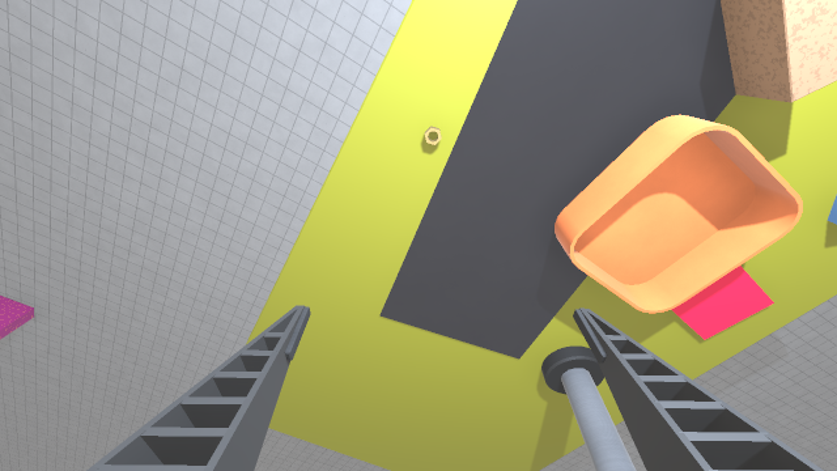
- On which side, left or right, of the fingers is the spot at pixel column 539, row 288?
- Right, no doubt.
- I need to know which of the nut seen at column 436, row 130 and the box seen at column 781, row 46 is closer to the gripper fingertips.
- The nut.
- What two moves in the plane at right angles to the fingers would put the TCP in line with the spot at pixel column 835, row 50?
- Move the gripper 30.3 cm right and 8.7 cm up.
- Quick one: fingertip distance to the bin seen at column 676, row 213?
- Something like 38.1 cm.
